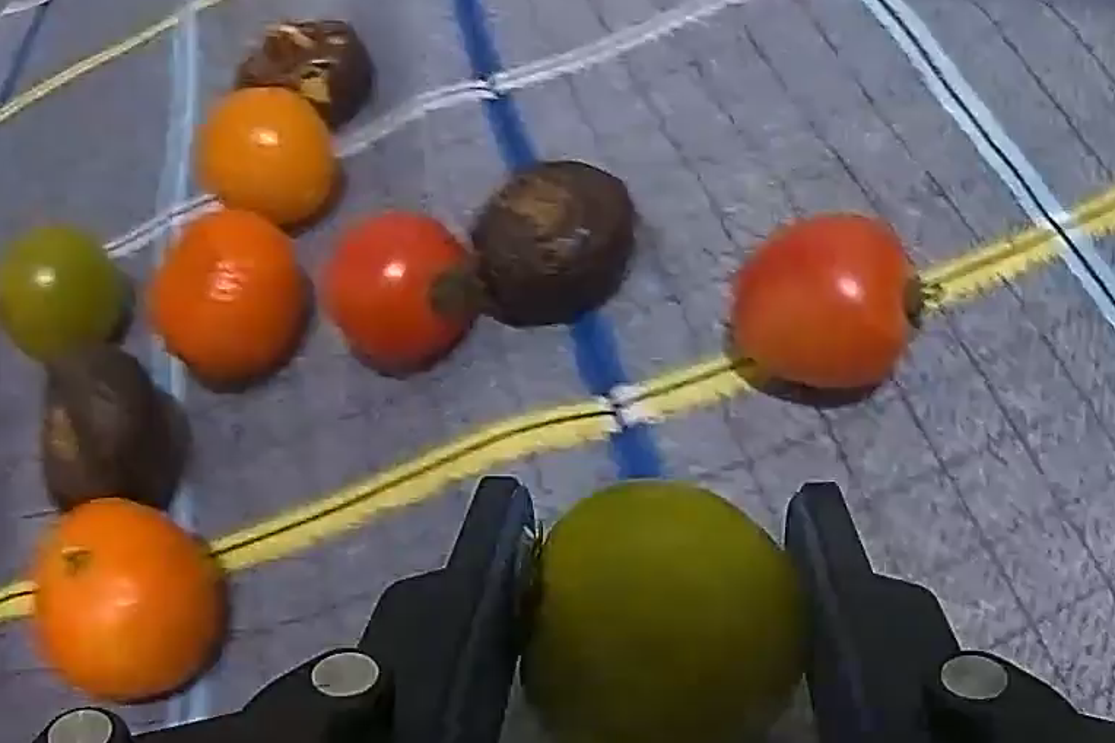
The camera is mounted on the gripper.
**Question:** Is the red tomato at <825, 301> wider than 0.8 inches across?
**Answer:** Yep.

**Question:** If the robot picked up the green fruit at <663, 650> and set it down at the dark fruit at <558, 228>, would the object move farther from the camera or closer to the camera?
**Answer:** Farther.

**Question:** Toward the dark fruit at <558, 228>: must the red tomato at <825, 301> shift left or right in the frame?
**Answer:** Left.

